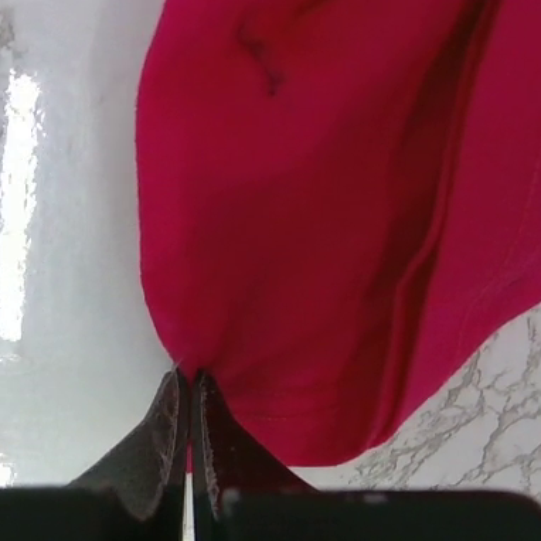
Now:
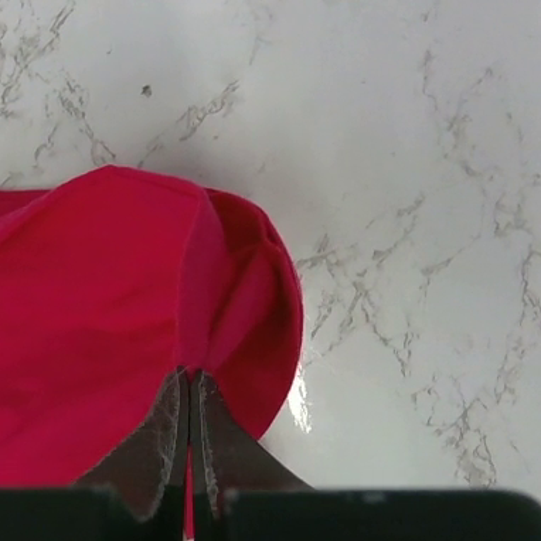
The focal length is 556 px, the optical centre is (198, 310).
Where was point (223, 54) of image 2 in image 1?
out of view
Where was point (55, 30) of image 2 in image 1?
out of view
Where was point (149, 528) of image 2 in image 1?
on the gripper
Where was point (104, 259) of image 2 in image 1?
out of view
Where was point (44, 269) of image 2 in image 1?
out of view
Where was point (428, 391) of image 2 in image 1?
out of view
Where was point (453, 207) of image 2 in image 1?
out of view
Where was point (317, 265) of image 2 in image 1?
out of view
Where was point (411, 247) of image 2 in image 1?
out of view
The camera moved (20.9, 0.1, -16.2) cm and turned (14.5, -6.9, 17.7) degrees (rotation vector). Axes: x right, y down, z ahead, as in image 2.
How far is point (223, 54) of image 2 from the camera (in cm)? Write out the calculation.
Match in image 1: out of view, so can't triangulate
Estimated depth: about 27.7 cm
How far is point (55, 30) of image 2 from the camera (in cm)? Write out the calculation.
Match in image 1: out of view, so can't triangulate
Estimated depth: about 27.9 cm
